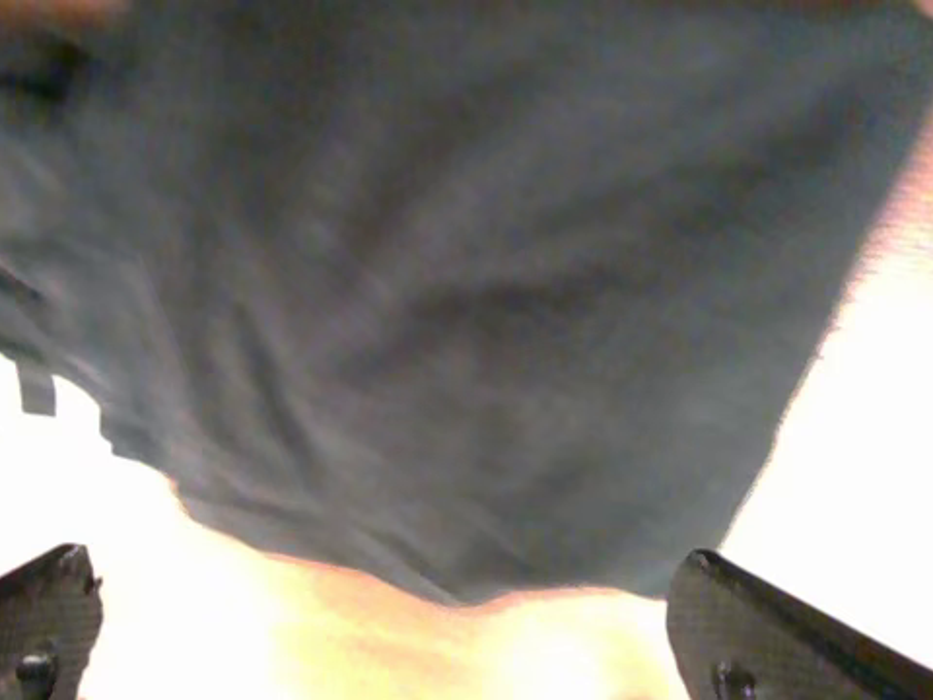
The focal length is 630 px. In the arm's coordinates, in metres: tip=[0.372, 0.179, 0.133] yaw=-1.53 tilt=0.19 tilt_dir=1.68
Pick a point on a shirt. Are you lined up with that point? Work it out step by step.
Shirt: at (446, 292)
Where the gripper would land: (463, 276)
Offset right in the image ≈ -0.006 m
Offset up in the image ≈ -0.007 m
Image right, in the arm's axes = (cos(yaw), sin(yaw)) = (cos(-1.53), sin(-1.53)) = (0.041, -0.999)
Image up, in the arm's axes = (-sin(yaw), cos(yaw)) = (0.999, 0.041)
Move = offset right · image right + offset up · image up = -0.006 · (0.041, -0.999) + (-0.007) · (0.999, 0.041) = (-0.007, 0.006) m
New position = tip + move = (0.372, 0.179) + (-0.007, 0.006) = (0.365, 0.185) m
Distance to move = √((-0.007)² + 0.006²) = 0.009 m
Lined up (within 0.02 m)? 0.009 < 0.02, so yes
